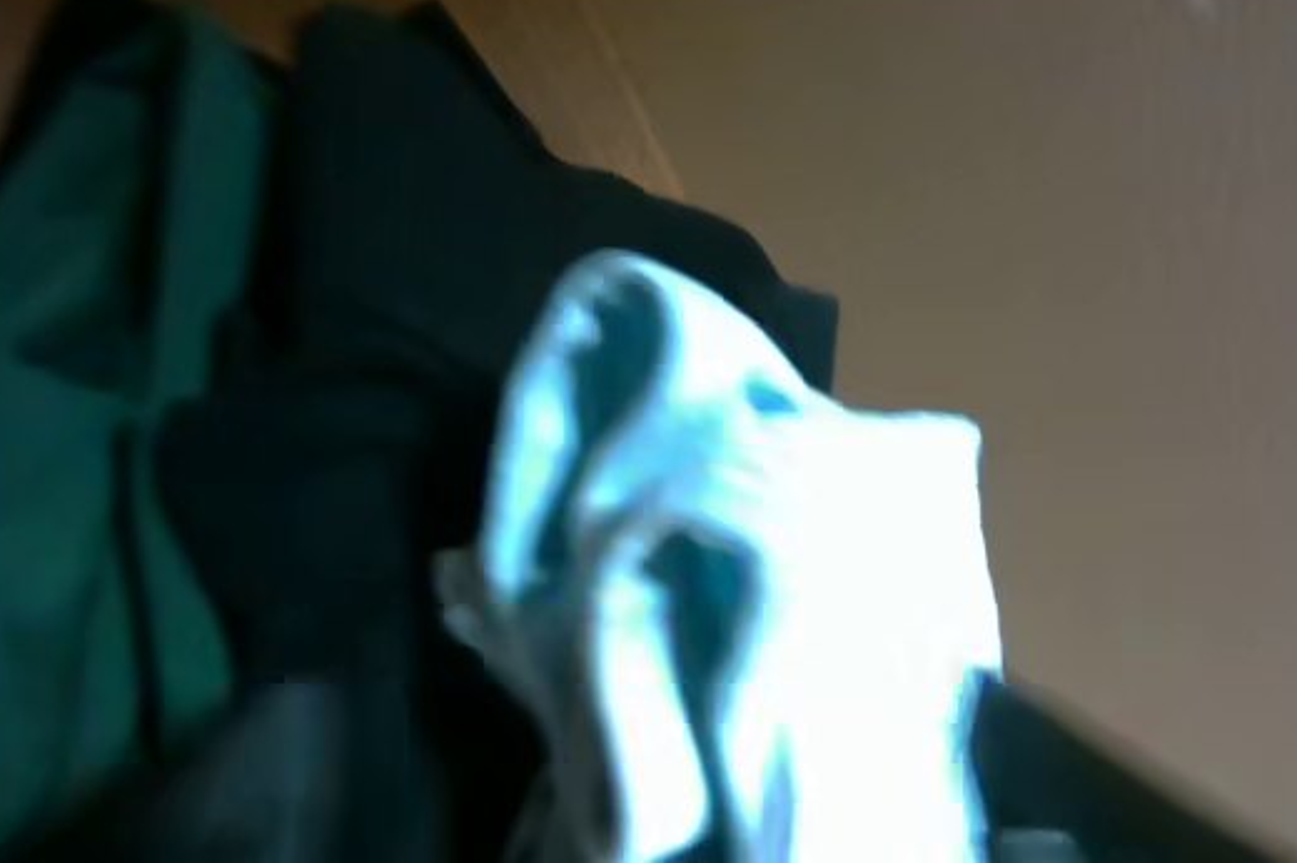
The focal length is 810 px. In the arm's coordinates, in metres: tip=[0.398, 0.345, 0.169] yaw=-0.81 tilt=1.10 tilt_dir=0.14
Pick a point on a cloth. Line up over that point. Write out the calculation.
Cloth: pixel (779, 702)
Where the gripper would land: (636, 702)
Offset right in the picture ≈ 0.000 m
Offset up in the picture ≈ 0.000 m
Picture right, in the arm's axes = (cos(yaw), sin(yaw)) = (cos(-0.81), sin(-0.81)) = (0.689, -0.724)
Picture up, in the arm's axes = (-sin(yaw), cos(yaw)) = (0.724, 0.689)
Move = offset right · picture right + offset up · picture up = 0.000 · (0.689, -0.724) + 0.000 · (0.724, 0.689) = (0.000, 0.000) m
New position = tip + move = (0.398, 0.345) + (0.000, 0.000) = (0.398, 0.345) m
Distance to move = √(0.000² + 0.000²) = 0.000 m
Lined up before moving (within 0.02 m)? 0.000 < 0.02, so yes
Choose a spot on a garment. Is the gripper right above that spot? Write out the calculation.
Garment: pixel (435, 223)
Where the gripper would land: (636, 702)
Offset right in the picture ≈ -0.004 m
Offset up in the picture ≈ 0.084 m
Picture right, in the arm's axes = (cos(yaw), sin(yaw)) = (cos(-0.81), sin(-0.81)) = (0.689, -0.724)
Picture up, in the arm's axes = (-sin(yaw), cos(yaw)) = (0.724, 0.689)
Move = offset right · picture right + offset up · picture up = -0.004 · (0.689, -0.724) + 0.084 · (0.724, 0.689) = (0.058, 0.061) m
New position = tip + move = (0.398, 0.345) + (0.058, 0.061) = (0.456, 0.406) m
Distance to move = √(0.058² + 0.061²) = 0.084 m
Lined up (within 0.02 m)? 0.084 ≥ 0.02, so no
